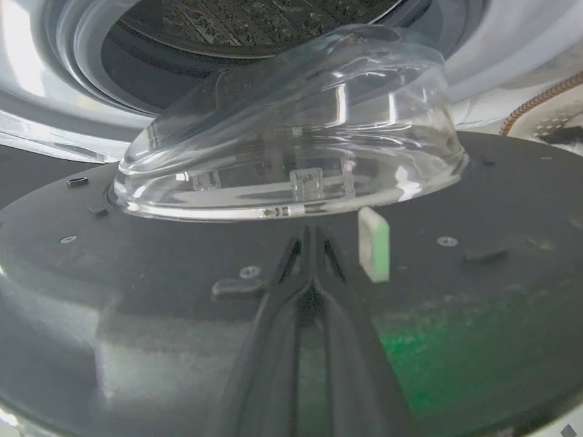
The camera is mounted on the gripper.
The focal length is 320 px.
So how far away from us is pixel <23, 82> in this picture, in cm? It's 23.5 centimetres away.
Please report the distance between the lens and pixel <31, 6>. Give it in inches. Roughly 5.8 inches.
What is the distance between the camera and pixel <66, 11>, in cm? Close to 15.7 centimetres.
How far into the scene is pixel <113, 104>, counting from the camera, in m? Pixel <113, 104> sits about 0.313 metres away.
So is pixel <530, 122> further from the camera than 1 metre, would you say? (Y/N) N.
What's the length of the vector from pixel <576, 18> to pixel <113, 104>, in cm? Looks like 39.1 centimetres.
